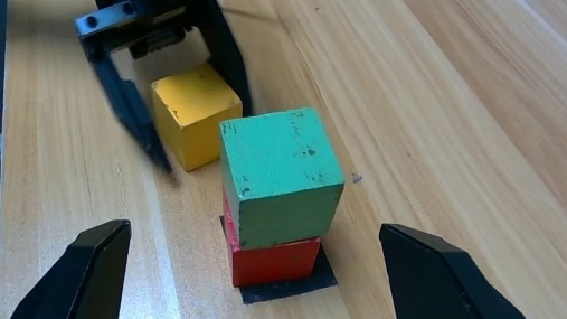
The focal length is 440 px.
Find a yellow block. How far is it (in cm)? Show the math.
Location: (191, 101)
Endpoints: (181, 74), (216, 157)
Size in the image = √((216 - 181)² + (157 - 74)²) = 90 px
True size ≈ 5.4 cm
Distance = focal length · true size / size in the image = 440 · 5.4 / 90 = 26.4 cm
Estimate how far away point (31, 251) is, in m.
0.238
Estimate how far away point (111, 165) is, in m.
0.270
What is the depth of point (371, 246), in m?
0.234
